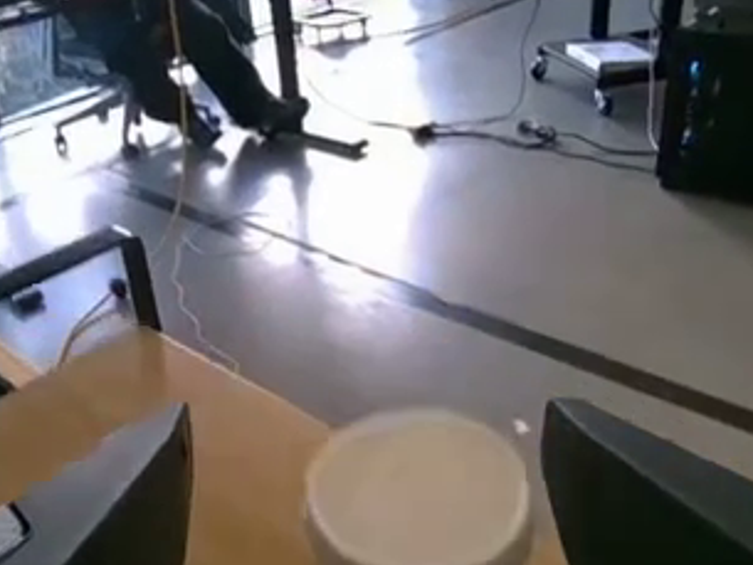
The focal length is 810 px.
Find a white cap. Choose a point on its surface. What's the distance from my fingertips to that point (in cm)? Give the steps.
Where the fingertips would meet: pixel (383, 433), depth ≈ 10.9 cm
White cap: pixel (418, 489), depth ≈ 9.3 cm
Forward = object depth − fingertip depth = 9.3 − 10.9 = -1.6 cm
Right of the fingertips ≈ 0.2 cm
Down from the fingertips ≈ 0.4 cm
Total distance = √(forward² + right² + down²) = √((-1.6)² + 0.2² + 0.4²) = 1.7 cm
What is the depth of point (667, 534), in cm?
7.7
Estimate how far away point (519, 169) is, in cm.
273.1
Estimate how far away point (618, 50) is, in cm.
323.9
